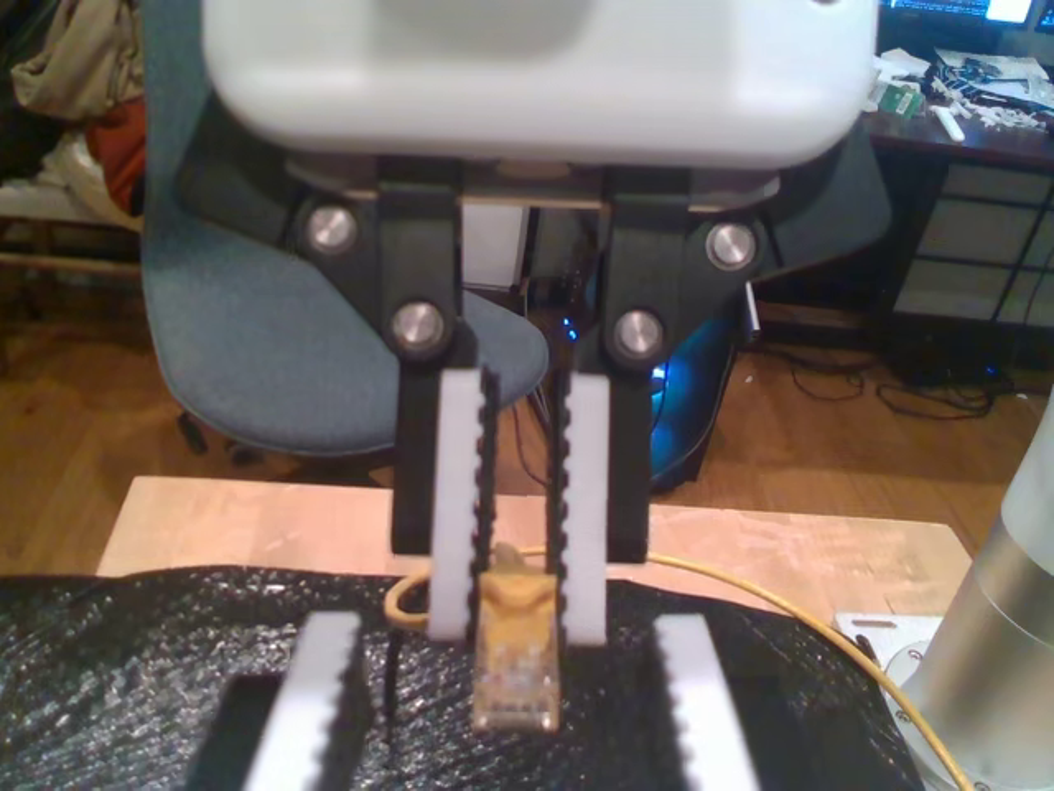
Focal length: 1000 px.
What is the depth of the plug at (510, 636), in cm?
13.9
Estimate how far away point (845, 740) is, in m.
0.51
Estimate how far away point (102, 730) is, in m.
0.45
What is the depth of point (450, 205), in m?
0.16
